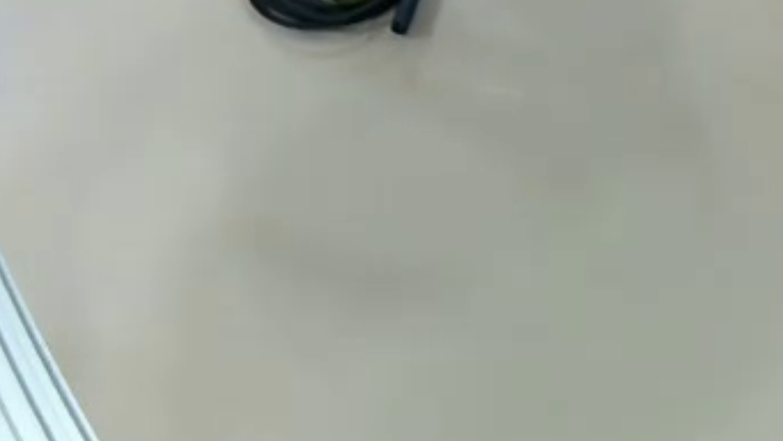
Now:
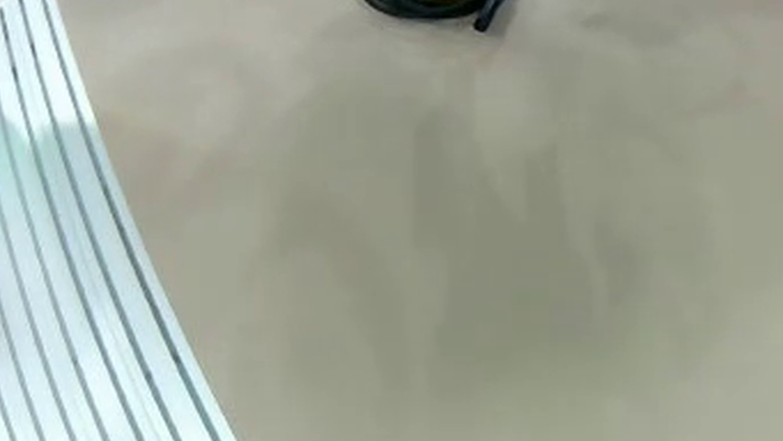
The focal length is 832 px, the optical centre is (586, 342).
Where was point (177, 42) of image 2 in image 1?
[55, 99]
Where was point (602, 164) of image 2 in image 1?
[570, 195]
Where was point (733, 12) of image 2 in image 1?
out of view
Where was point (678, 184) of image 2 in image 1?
[667, 212]
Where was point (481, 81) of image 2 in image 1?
[408, 102]
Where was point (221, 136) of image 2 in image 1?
[116, 215]
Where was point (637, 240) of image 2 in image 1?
[622, 293]
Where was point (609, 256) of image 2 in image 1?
[591, 318]
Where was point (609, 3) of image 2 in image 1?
out of view
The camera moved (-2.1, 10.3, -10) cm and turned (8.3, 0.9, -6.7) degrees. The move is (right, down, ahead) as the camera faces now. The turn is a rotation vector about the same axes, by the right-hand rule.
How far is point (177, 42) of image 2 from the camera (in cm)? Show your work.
In image 1: (55, 99)
Lens distortion: too large to triangulate
Depth by eye ≈ 57.6 cm
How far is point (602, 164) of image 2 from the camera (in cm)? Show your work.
In image 1: (570, 195)
Lens distortion: small
Without the rotation = (570, 195) rotated by (-8.3, -0.9, 6.7) degrees = (567, 315)
Shift in y = 315 - 164 = 151 px
Pixels from centre = 315 - 342 = -27 px
Depth = (focal length · move down - pixels from centre · move ahead) / shift = (832 · 10.3 - (-27) · (-10)) / 151 = (8569.6 - 270) / 151 = 8299.6 / 151 = 55.0 cm
